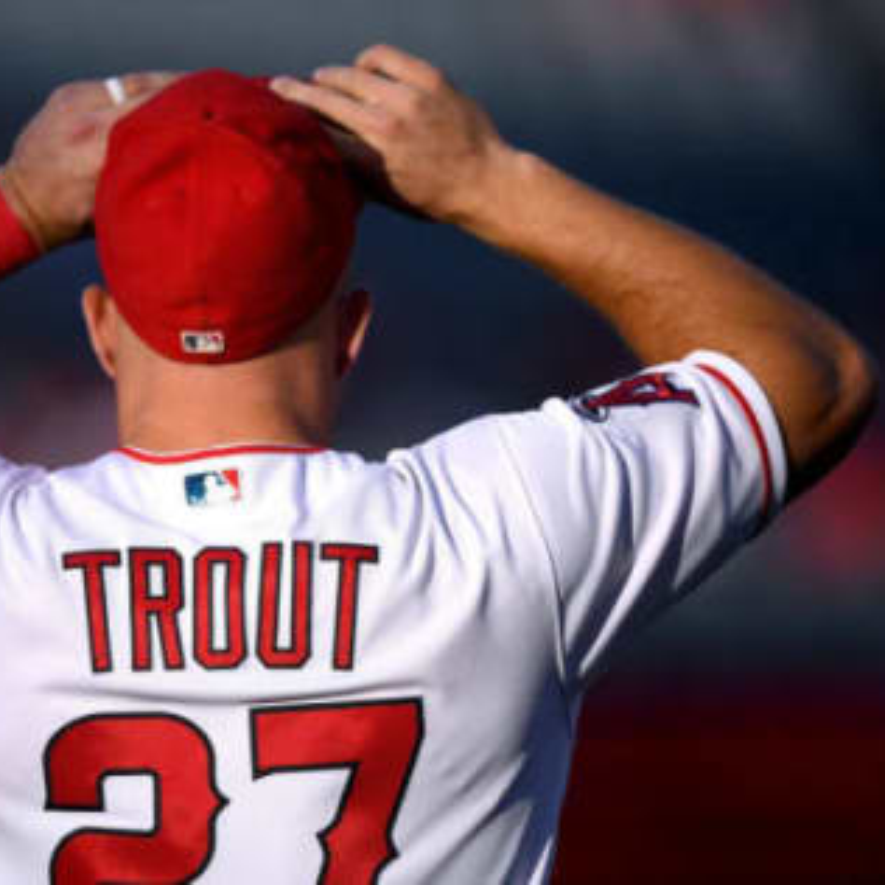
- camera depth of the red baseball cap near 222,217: 4.4ft
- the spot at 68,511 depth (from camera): 4.3ft
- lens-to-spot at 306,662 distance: 4.2ft
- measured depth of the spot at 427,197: 4.7ft
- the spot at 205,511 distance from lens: 4.3ft
